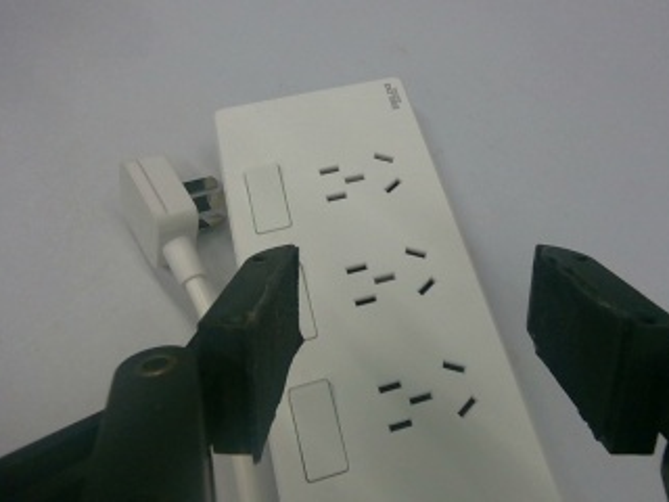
depth from camera for pixel [172, 249]
Report lengths in inches. Just the number.
6.9
please estimate depth for pixel [82, 226]
Report lengths in inches. Just the number.
8.1
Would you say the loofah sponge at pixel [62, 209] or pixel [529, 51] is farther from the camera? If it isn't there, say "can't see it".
can't see it
